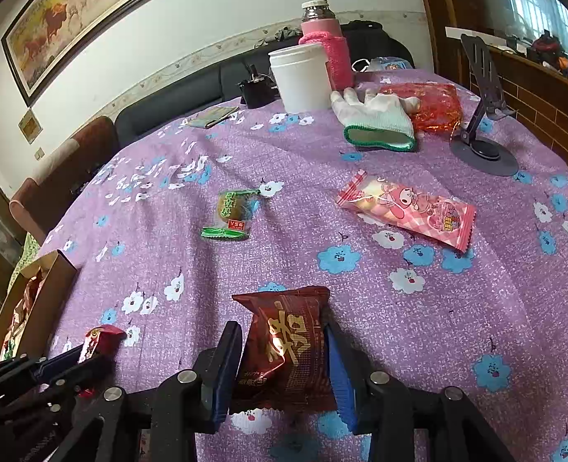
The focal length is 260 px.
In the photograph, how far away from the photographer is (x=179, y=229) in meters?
0.227

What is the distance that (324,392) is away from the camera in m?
0.094

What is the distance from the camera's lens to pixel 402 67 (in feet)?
2.773

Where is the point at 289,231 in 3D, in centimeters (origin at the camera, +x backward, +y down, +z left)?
(-18.6, 0.0, -0.4)

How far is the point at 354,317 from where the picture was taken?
0.413 ft

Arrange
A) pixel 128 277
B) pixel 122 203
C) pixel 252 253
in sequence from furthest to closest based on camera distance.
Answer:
pixel 122 203
pixel 128 277
pixel 252 253

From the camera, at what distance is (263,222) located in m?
0.199

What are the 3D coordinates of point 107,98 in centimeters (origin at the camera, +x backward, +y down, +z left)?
(-137.6, -104.2, 129.6)

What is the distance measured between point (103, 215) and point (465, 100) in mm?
572

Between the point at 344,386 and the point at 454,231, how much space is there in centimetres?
12.0

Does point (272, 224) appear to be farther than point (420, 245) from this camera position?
Yes

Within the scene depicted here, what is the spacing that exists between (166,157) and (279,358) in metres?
0.412

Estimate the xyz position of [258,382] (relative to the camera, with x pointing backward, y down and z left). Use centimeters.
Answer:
(-8.8, 6.0, 1.0)

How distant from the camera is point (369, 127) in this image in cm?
22.6

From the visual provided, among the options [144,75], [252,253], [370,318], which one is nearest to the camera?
[370,318]

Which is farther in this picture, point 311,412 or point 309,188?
point 309,188

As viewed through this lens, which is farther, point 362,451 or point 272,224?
point 272,224

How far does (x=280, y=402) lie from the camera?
0.091m

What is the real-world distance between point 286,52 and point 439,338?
1.186 feet

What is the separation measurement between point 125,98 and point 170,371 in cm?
198.5

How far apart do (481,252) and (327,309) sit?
10.7 cm

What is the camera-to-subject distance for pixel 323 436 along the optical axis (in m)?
0.086

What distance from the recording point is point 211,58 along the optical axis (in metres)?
1.304
